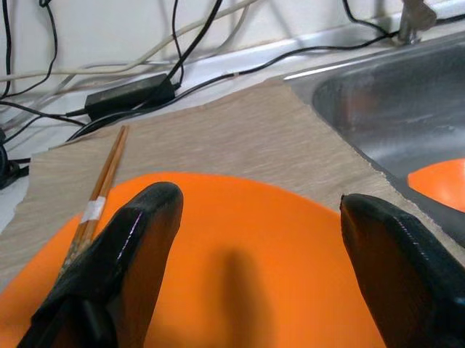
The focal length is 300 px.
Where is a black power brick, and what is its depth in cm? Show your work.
Location: (157, 90)
Edge pixels: (86, 110), (173, 85)
Size in the image = √((173 − 86)² + (110 − 85)²) = 91 px
Real size ≈ 13.6 cm
Distance from the camera = focal length × real size ÷ size in the image = 300 × 13.6 ÷ 91 = 44.8 cm
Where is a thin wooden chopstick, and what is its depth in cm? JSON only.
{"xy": [104, 179], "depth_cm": 27.7}
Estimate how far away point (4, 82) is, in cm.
45.8
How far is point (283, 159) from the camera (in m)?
0.284
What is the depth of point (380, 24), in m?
0.519
